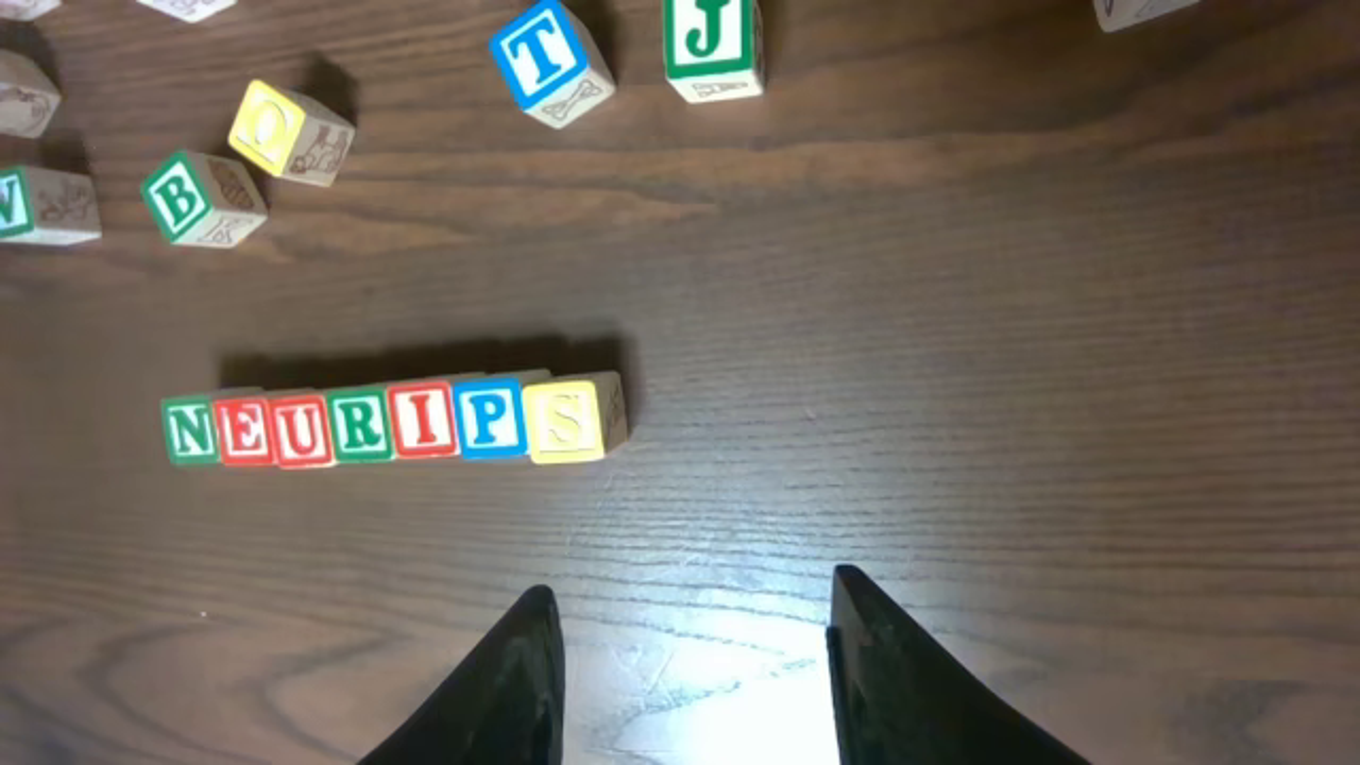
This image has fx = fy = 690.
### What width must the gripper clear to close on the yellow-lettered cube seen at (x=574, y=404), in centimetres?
3.8 cm

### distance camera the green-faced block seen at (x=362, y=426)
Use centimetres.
28.3 cm

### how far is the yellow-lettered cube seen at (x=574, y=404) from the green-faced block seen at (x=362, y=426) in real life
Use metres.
0.096 m

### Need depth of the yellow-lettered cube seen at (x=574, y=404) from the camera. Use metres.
0.257 m

